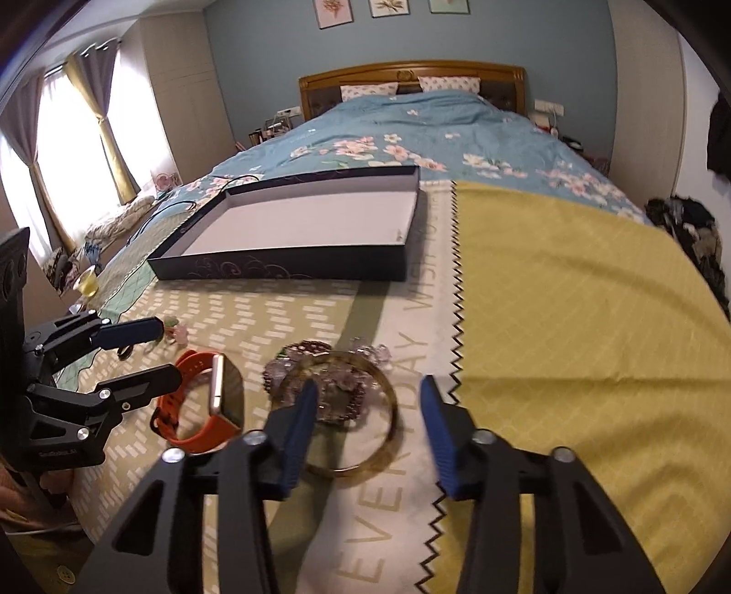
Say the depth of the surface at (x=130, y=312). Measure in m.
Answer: 0.236
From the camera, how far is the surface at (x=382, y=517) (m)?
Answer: 0.099
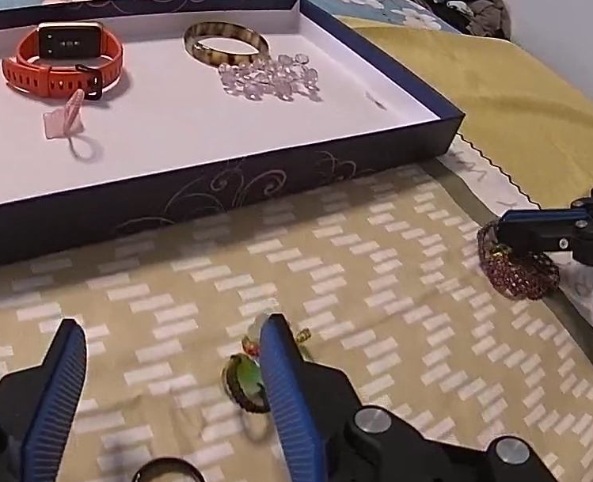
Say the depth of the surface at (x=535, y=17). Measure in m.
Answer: 1.506
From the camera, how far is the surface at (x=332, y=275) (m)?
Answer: 0.210
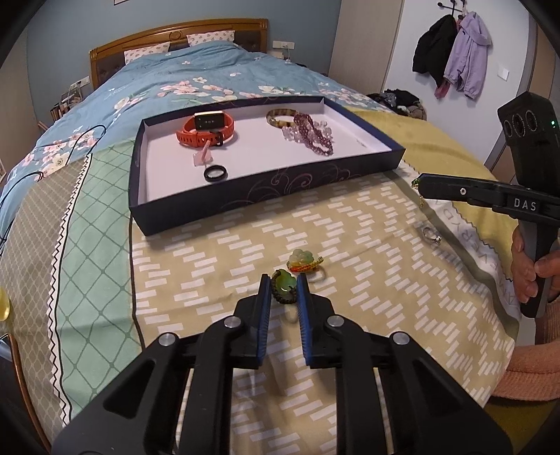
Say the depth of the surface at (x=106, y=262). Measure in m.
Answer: 0.123
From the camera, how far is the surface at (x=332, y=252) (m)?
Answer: 0.155
